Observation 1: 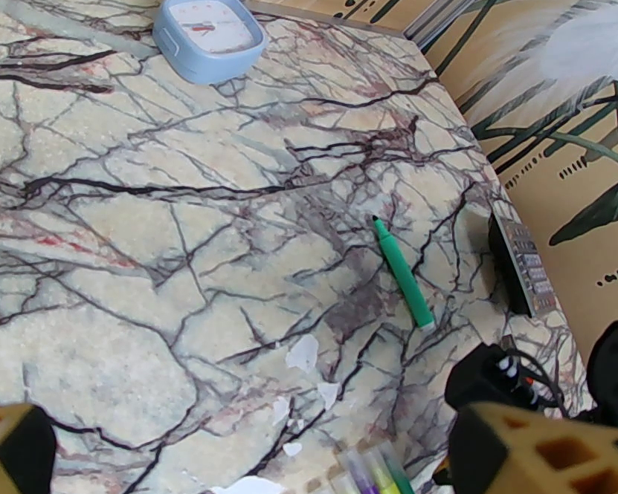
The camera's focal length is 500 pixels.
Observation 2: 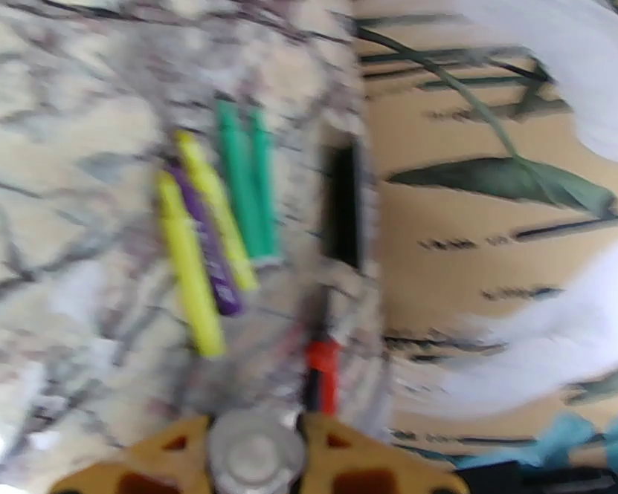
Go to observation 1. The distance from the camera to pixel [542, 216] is 76.4 centimeters.
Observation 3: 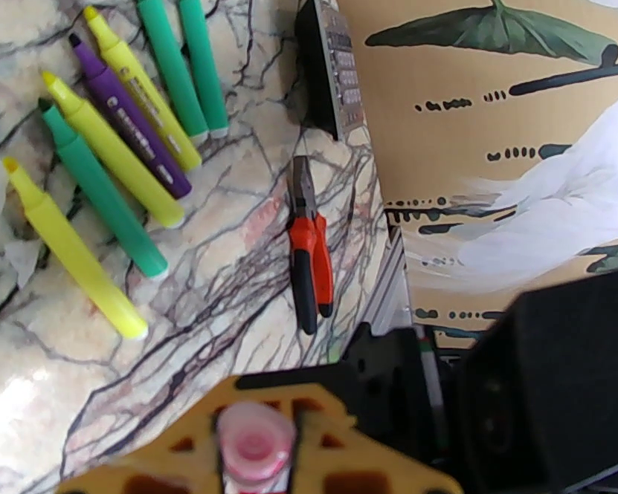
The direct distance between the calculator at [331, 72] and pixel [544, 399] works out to 38.2 centimeters.
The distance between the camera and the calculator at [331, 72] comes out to 41.5 centimeters.
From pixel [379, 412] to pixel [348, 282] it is 41.9 centimeters.
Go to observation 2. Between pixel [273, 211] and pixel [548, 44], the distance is 49.7 centimeters.
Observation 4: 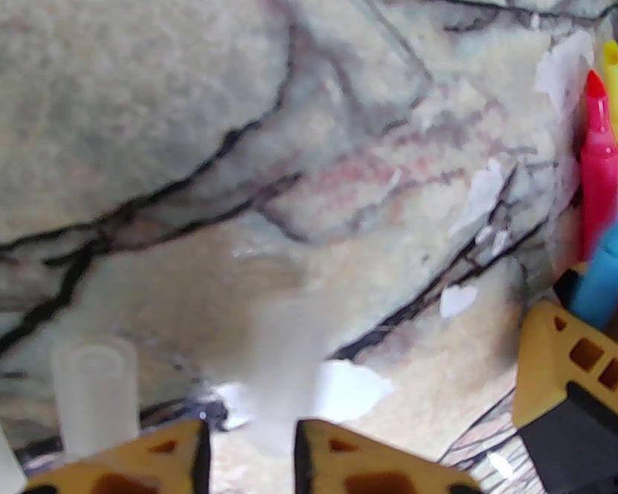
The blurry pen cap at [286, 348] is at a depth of 10.7 centimeters.
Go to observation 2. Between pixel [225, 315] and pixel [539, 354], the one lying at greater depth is pixel [539, 354].
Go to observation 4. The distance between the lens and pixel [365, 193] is 10.1 centimeters.
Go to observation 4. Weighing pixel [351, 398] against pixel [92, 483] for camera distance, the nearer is pixel [92, 483].
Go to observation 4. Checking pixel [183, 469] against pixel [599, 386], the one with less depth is pixel [183, 469].
